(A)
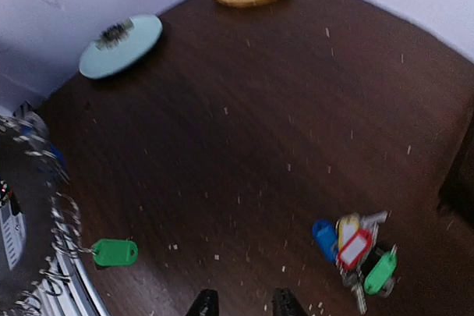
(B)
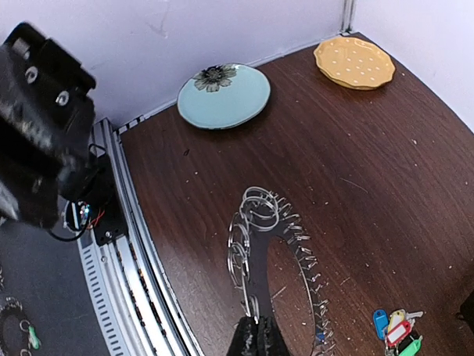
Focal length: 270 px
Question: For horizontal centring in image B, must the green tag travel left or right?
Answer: left

